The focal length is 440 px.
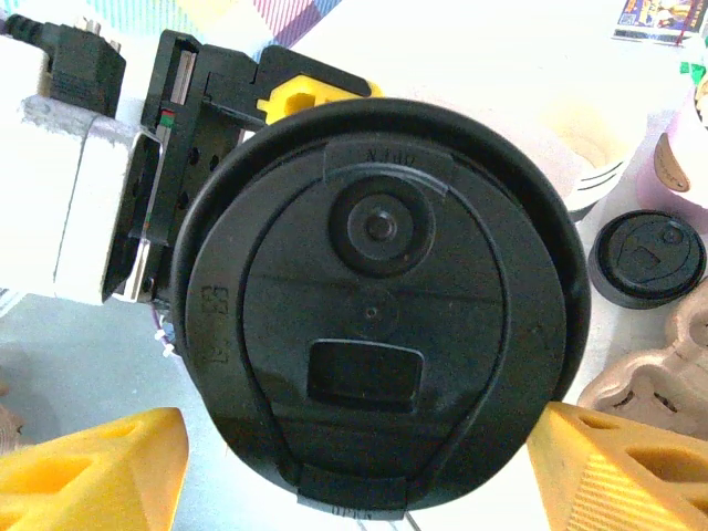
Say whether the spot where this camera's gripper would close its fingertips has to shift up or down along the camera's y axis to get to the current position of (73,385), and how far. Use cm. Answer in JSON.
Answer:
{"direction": "down", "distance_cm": 14.3}

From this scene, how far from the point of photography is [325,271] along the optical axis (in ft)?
0.26

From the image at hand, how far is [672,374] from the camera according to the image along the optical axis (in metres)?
0.37

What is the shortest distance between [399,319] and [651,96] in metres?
0.57

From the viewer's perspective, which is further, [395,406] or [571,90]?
[571,90]

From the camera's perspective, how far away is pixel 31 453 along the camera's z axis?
0.07 m

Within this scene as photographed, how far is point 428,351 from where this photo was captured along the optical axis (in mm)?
80

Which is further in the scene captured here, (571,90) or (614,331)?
(614,331)

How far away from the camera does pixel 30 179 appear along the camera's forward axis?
89 mm

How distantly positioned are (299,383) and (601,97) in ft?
1.25

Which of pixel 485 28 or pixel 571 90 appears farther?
pixel 485 28

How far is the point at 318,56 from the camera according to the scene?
0.66 m

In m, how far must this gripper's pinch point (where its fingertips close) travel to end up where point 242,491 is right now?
0.51

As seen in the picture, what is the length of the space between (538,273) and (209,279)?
0.06 m

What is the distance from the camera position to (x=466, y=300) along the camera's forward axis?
7.8cm

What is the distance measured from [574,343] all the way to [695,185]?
390 millimetres

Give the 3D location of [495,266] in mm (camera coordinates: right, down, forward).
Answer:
(26, 0, 77)

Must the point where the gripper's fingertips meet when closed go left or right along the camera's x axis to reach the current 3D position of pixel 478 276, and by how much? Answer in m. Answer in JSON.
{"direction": "right", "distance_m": 0.021}

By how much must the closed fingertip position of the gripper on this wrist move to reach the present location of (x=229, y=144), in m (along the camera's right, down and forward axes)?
(-0.046, -0.081, 0.069)

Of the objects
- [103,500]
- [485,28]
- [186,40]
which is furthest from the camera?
[485,28]

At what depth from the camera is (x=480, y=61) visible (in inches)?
22.51

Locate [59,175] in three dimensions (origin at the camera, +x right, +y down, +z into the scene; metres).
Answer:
(-0.060, -0.019, 0.090)

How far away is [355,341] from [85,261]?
0.06m

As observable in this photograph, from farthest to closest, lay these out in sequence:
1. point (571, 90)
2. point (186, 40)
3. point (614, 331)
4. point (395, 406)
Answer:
point (614, 331), point (571, 90), point (186, 40), point (395, 406)

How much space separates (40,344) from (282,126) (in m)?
0.79

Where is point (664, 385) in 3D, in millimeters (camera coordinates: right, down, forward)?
(280, 105, 382)

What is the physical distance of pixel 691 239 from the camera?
0.38 metres
